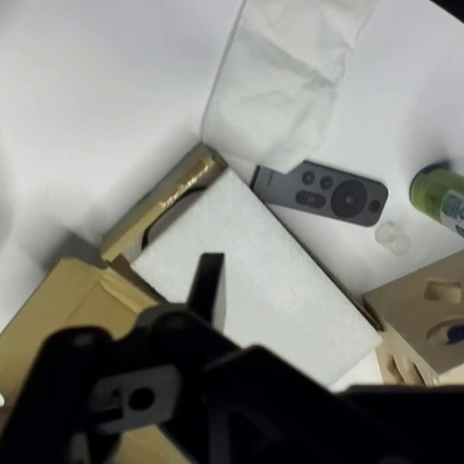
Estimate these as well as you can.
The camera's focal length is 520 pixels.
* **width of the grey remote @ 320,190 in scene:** 4.6cm.
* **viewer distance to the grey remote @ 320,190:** 49.2cm.
